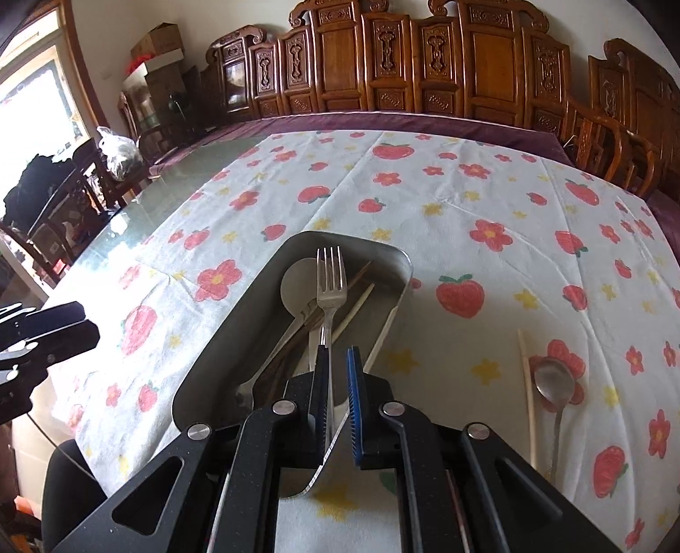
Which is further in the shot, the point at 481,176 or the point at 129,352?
the point at 481,176

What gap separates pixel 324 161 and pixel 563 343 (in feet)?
1.568

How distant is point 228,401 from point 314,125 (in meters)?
1.118

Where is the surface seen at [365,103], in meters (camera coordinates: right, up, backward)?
(0.119, 0.815, -1.092)

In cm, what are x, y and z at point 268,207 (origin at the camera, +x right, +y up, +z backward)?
(-11.1, 10.8, -40.9)

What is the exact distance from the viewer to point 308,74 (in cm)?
110.6

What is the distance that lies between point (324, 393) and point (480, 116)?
1.233 metres

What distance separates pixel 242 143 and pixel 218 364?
705mm

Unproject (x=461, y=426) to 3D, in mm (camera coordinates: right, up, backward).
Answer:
(92, -112, -169)

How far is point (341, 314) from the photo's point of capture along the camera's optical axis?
252 mm

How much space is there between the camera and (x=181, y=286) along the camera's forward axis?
0.324m

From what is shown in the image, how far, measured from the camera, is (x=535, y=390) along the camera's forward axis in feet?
0.556

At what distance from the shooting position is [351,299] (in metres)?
0.261

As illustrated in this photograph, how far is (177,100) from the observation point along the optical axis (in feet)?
4.032

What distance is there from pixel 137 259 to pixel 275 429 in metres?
0.492

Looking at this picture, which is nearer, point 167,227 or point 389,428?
point 389,428

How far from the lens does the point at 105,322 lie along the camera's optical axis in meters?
0.309

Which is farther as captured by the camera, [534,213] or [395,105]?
[395,105]

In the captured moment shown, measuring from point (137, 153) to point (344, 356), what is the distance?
6.268 ft

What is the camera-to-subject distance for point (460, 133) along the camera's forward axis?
0.791 meters

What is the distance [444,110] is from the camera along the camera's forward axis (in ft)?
3.144

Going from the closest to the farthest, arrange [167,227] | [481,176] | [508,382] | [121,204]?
[508,382]
[481,176]
[167,227]
[121,204]

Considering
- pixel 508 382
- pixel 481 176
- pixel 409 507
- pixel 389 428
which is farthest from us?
pixel 481 176
